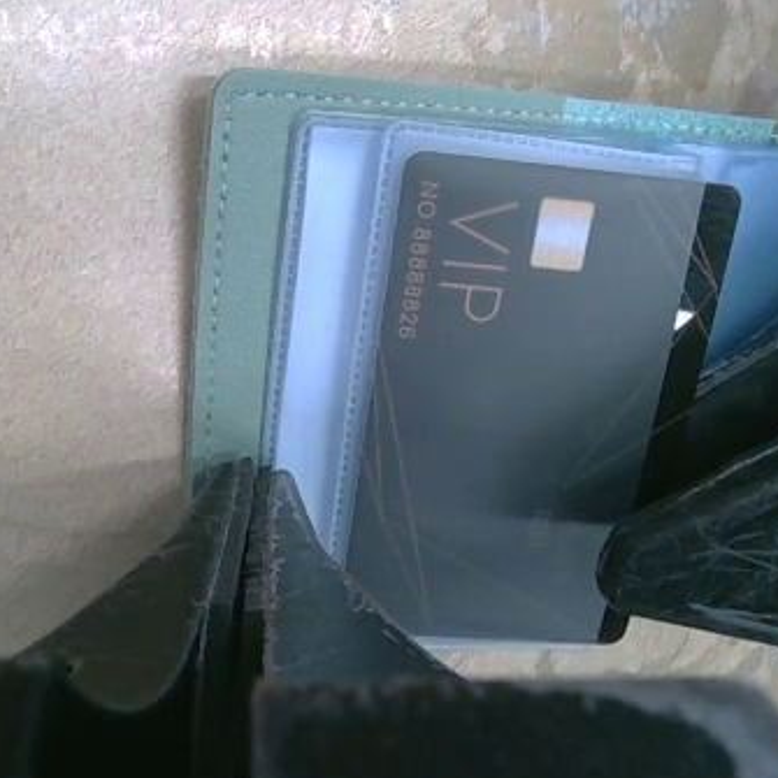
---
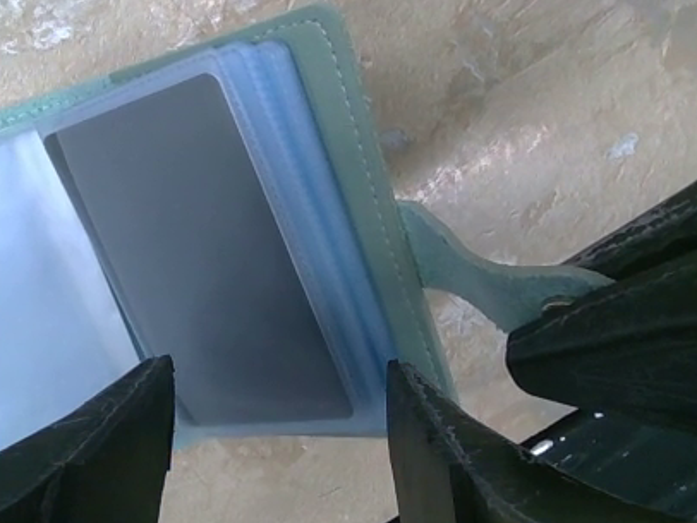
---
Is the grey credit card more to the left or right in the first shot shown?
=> Right.
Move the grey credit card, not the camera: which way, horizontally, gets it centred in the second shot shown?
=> Right.
